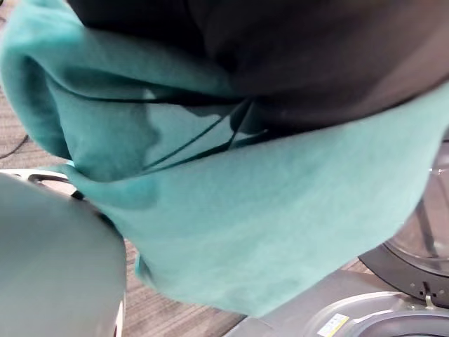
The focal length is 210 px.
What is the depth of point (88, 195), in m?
0.076
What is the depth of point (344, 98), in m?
0.061
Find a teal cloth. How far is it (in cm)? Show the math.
Location: (236, 228)
Edge pixels: (27, 130), (409, 213)
Apparent size = sqrt((409 - 27)**2 + (213 - 130)**2) = 391 px
Real size ~ 15.9 cm
Distance = focal length * real size / apparent size = 210 * 15.9 / 391 = 8.5 cm
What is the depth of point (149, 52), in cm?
6.0
